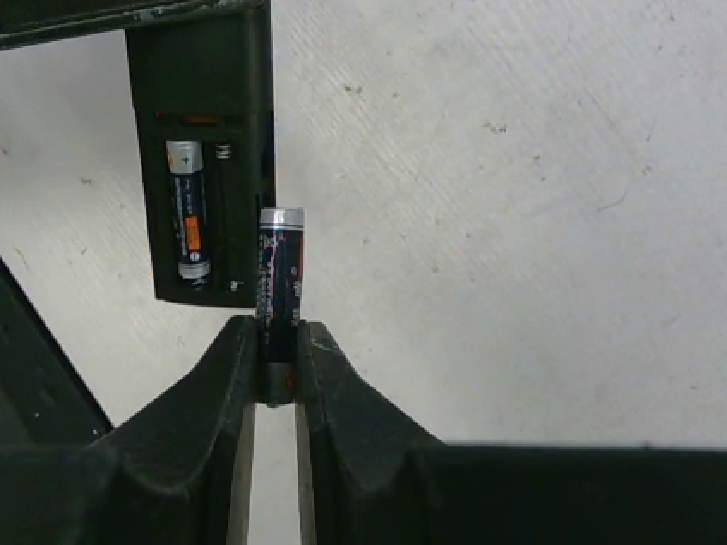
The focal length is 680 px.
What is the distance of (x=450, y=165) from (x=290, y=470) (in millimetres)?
186

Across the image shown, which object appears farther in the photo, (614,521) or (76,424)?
(76,424)

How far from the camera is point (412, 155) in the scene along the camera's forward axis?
36.6 centimetres

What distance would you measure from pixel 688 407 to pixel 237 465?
0.349 m

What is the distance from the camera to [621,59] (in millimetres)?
367

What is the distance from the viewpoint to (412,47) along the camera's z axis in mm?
364

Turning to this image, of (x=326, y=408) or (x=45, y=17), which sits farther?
(x=45, y=17)

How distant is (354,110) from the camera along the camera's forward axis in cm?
36.5

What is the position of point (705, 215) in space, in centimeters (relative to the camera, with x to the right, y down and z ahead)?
(17.7, -3.0, 37.0)

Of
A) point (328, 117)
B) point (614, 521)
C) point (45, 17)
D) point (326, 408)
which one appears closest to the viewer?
point (614, 521)

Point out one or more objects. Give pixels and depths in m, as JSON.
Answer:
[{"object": "remote", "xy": [203, 96], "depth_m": 0.174}]

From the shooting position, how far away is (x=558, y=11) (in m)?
0.366

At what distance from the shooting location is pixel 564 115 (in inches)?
14.45

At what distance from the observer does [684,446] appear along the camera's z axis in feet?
1.221

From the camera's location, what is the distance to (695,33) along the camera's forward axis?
36.7 centimetres

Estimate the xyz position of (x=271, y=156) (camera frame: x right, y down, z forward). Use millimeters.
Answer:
(-26, -33, 187)

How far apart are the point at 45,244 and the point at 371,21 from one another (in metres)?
0.219

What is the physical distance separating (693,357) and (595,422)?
0.060 metres
